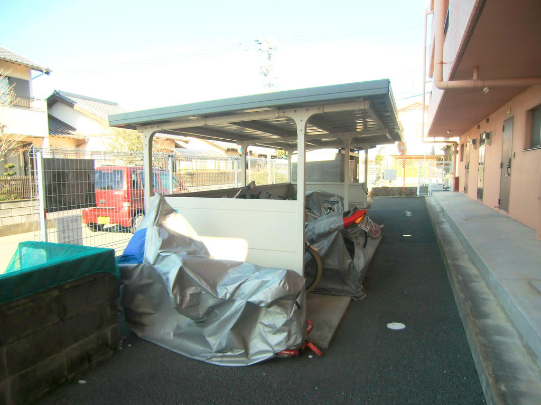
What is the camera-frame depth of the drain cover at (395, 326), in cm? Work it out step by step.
Edges: (386, 325), (405, 326)
Physical size across the line of sight ≈ 18.0 cm
Size in the image = sqrt((405 - 386)^2 + (326 - 325)^2) = 19 px
Focal length ≈ 350 px
Distance from the camera = focal length * physical size / size in the image = 350 * 18.0 / 19 = 331.6 cm
